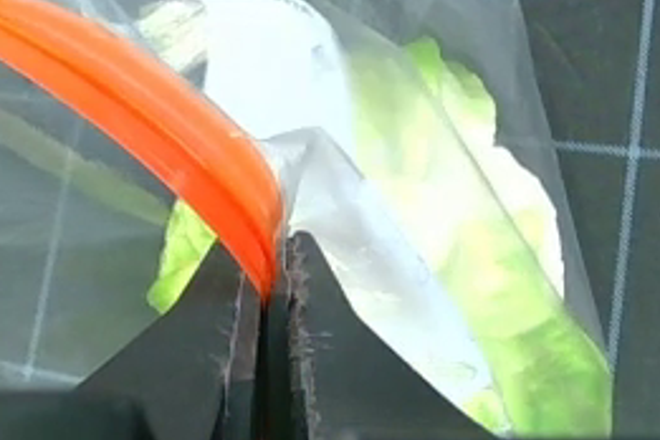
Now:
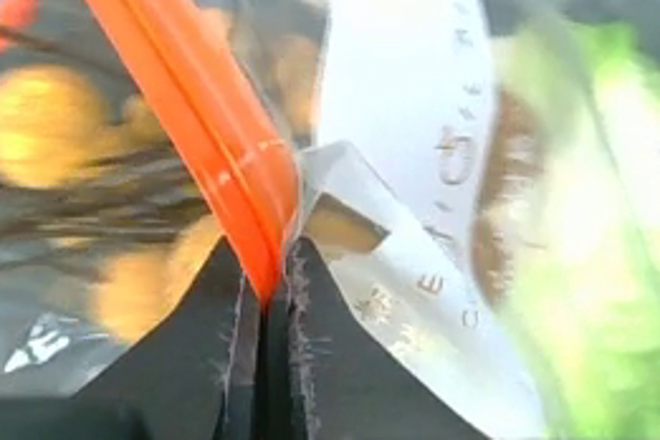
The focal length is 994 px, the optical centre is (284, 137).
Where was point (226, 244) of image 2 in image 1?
moved
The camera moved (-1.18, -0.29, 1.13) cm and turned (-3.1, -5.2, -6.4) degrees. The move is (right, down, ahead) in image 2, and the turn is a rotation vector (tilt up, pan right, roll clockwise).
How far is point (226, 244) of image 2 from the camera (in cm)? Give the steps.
Match in image 1: it moved, so can't triangulate
Estimated depth ≈ 13.4 cm
